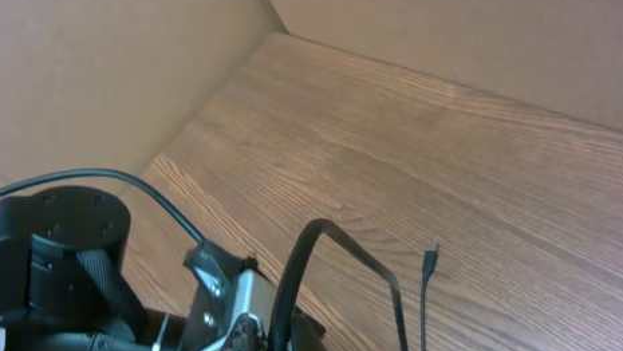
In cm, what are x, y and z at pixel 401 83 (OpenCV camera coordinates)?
(14.8, -15.2, 73.3)

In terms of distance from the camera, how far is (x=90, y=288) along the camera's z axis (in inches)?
9.30

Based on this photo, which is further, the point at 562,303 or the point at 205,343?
the point at 562,303

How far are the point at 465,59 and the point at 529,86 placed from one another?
93mm

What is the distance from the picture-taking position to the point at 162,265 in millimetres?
739

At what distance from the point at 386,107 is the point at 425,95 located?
6.3 cm

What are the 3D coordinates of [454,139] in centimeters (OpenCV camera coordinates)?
(20.1, -5.0, 62.5)

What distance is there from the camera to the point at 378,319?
528 mm

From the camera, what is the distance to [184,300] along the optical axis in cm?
67.7

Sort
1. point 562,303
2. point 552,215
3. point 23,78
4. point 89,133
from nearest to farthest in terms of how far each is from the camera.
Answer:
point 562,303 < point 552,215 < point 23,78 < point 89,133

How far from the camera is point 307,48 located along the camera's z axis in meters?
0.908

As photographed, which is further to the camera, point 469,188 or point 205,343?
point 469,188

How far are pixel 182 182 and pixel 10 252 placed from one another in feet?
2.089

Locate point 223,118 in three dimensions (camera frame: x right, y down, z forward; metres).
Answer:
(-0.186, -0.119, 0.903)

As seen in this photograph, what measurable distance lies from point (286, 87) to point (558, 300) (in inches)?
23.32

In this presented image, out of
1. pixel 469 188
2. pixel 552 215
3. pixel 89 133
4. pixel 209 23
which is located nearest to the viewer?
pixel 552 215

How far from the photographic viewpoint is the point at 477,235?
53.4cm

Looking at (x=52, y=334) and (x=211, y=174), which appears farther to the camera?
(x=211, y=174)

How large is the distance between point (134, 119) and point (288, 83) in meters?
0.333

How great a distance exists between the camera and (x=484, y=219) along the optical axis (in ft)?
1.779

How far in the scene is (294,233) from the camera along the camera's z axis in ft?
2.150

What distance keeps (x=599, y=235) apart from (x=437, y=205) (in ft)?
0.578

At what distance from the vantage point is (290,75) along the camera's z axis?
88.3cm
